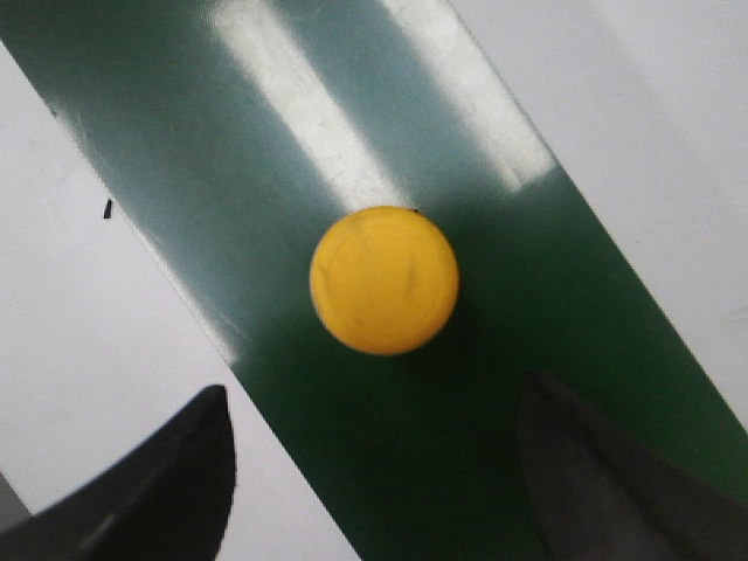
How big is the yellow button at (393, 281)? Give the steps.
Real span ≈ 3.5 cm
Opposite edges: (310, 281), (458, 281)
Span in pixels = 458 − 310 = 148 px
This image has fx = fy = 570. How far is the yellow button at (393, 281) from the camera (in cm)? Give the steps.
Depth = focal length × real span ÷ span in pixels = 570 × 3.5 ÷ 148 = 13.5 cm
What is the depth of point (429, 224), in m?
0.135
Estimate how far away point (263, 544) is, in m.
0.301
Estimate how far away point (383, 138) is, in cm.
21.7
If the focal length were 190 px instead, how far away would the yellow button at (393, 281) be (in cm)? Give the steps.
Depth = focal length × real span ÷ span in pixels = 190 × 3.5 ÷ 148 = 4.5 cm
